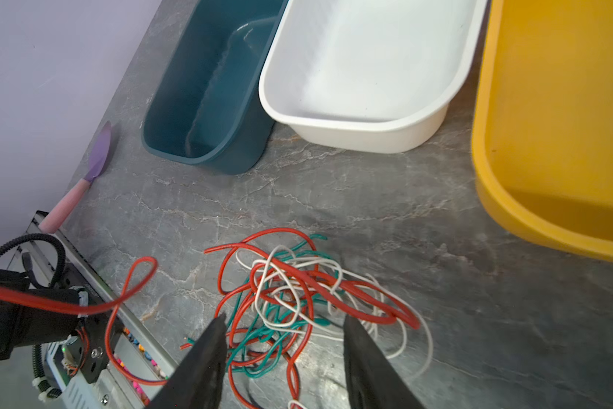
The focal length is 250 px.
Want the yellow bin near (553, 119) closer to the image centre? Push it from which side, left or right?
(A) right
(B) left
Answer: (A)
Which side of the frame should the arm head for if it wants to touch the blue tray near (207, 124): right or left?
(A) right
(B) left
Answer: (B)
